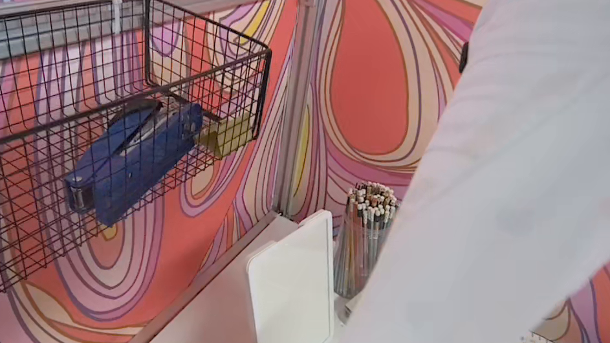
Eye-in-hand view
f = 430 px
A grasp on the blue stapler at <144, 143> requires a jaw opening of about 5.6 centimeters.
